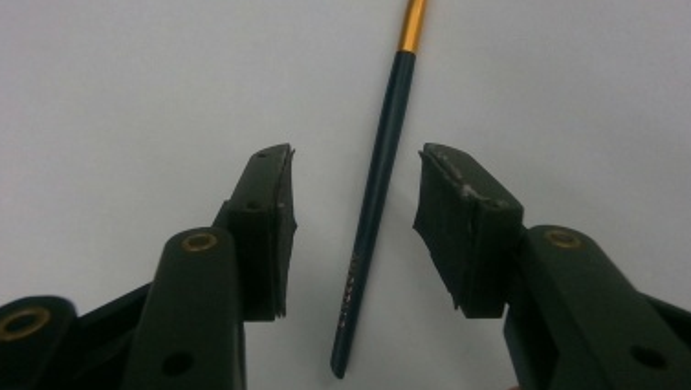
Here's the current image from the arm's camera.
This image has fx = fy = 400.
shallower of the point at (473, 277) and the point at (32, 288): the point at (473, 277)
shallower of the point at (316, 8) and the point at (429, 242): the point at (429, 242)
the point at (37, 227) z-depth: 15 centimetres
